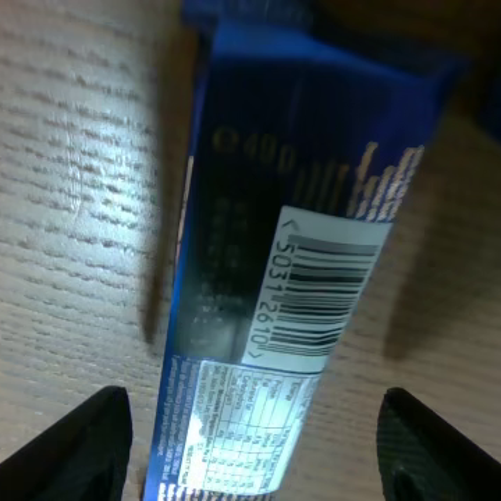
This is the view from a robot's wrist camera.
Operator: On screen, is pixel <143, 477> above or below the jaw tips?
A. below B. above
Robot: A.
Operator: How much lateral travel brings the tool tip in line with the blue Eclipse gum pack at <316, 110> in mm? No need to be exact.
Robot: 9mm to the right
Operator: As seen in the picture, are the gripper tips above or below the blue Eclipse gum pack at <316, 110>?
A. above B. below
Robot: B.
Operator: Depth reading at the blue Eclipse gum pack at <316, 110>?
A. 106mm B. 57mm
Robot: B.
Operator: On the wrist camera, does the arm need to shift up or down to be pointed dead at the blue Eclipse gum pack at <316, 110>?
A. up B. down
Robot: A.
